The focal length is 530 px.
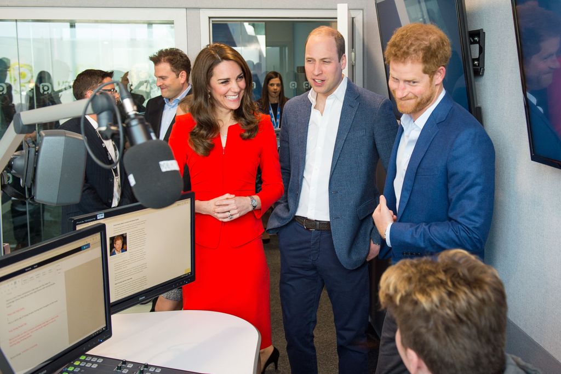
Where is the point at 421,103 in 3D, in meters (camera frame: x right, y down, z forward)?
(0.49, -0.29, 1.83)

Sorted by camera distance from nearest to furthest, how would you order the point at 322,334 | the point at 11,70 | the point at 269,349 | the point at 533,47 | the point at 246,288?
the point at 533,47 → the point at 246,288 → the point at 269,349 → the point at 322,334 → the point at 11,70

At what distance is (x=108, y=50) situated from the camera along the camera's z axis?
14.0 feet

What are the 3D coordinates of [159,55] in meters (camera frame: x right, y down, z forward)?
(-0.85, -0.93, 3.73)

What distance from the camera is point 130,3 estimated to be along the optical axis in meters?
4.12

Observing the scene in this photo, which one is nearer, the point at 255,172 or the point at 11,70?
the point at 255,172

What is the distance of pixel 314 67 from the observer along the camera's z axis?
234 cm

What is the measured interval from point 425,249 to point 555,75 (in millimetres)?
689

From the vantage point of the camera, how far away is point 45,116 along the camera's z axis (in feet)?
3.92

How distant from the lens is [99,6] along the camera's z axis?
13.4 ft

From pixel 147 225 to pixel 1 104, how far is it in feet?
10.3

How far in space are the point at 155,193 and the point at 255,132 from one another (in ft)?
4.72

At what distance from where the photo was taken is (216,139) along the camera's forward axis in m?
2.28

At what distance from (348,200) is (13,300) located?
144 centimetres

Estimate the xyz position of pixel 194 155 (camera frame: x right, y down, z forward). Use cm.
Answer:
(-37, -13, 225)

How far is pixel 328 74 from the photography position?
233cm

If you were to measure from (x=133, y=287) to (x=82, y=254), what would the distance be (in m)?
0.32

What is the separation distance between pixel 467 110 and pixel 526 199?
1.28ft

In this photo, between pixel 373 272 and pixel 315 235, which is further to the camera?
pixel 373 272

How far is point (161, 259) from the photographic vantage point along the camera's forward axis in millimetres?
1764

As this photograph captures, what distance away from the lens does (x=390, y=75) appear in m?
1.89

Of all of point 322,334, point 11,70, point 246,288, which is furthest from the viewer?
point 11,70

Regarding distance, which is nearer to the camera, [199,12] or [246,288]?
[246,288]
